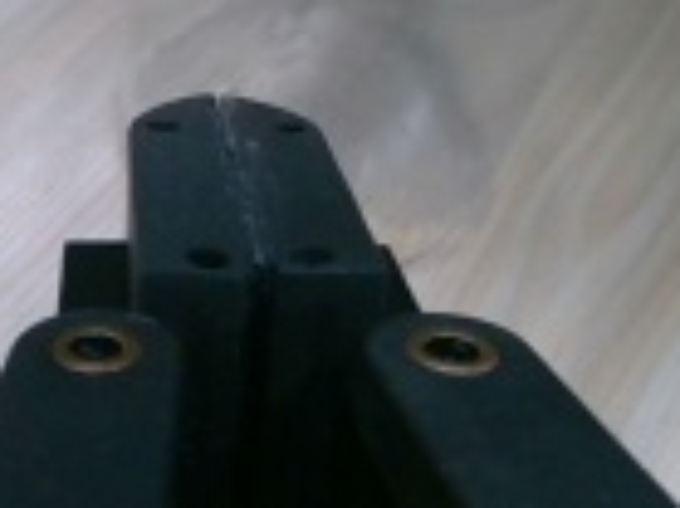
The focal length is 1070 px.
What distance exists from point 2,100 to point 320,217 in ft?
0.484

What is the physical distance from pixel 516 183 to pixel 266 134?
13.2 cm

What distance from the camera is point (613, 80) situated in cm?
26.5

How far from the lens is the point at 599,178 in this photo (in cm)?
24.7

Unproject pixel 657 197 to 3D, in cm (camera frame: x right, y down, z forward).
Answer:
(6.8, -1.3, 24.8)

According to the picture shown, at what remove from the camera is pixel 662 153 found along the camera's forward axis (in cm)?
25.6

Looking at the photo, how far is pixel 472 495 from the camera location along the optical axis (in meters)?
0.065

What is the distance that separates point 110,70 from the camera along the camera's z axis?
233 millimetres

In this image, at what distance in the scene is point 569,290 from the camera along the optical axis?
22.8cm

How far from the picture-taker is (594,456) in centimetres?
7.0

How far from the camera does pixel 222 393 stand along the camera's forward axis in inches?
3.40

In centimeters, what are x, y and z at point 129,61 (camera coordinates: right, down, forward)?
(-4.8, -4.4, 23.5)

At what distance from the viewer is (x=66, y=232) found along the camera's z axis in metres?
0.207

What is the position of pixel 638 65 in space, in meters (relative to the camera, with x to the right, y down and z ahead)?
(0.070, -0.046, 0.270)
